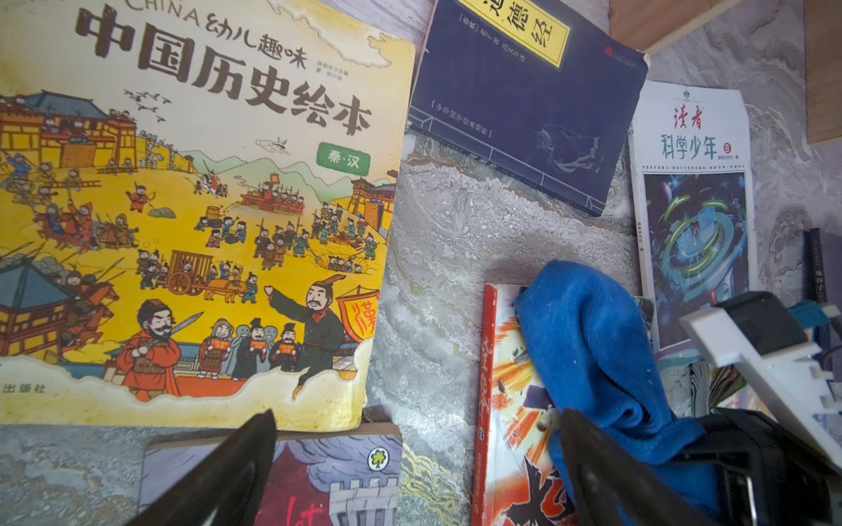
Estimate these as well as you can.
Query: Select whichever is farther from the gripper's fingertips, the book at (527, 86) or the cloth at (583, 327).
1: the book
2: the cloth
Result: 1
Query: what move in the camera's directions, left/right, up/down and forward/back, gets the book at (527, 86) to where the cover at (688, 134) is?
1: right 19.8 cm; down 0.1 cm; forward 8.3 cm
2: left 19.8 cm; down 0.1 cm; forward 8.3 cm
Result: 1
